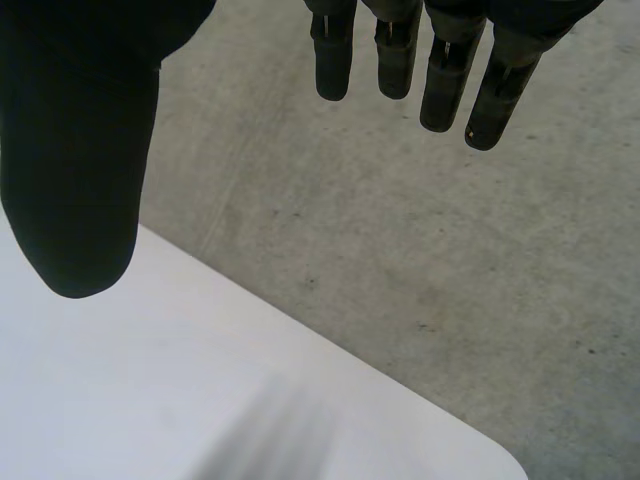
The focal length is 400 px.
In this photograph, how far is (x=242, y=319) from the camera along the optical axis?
2.025 feet

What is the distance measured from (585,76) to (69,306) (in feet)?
2.43

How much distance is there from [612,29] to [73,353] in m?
0.78

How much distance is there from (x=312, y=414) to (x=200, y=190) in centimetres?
43.9

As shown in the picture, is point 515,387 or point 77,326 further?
point 515,387

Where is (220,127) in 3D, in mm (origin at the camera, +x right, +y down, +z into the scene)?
(-170, -194, 698)

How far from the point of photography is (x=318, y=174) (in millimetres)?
666

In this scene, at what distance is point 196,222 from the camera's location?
734 mm

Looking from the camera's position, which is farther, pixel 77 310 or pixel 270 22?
pixel 270 22

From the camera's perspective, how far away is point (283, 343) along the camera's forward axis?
1.999ft

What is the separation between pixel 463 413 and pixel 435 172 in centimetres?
40.6

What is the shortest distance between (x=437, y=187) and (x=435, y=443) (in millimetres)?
383

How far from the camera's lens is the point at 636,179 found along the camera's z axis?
55.5cm

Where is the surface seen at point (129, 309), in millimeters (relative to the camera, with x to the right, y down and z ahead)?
(-239, 93, 501)

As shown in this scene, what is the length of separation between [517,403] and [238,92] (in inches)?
27.50

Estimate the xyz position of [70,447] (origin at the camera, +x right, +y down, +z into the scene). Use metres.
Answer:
(-0.201, 0.172, 0.318)

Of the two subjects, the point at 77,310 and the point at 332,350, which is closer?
the point at 77,310

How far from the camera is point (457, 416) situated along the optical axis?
26.10 inches

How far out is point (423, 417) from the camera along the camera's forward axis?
613 mm

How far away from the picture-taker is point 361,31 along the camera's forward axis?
0.62 m

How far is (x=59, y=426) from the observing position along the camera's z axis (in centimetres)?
32.5
